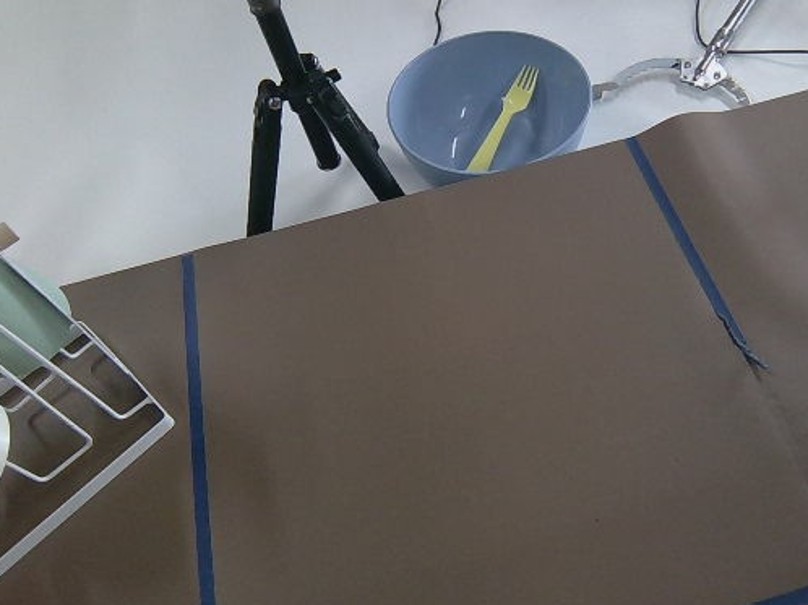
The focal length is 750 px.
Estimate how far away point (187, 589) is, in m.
0.493
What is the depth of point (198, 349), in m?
0.589
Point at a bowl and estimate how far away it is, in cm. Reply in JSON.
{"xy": [445, 98], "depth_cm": 76.9}
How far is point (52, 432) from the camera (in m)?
0.559
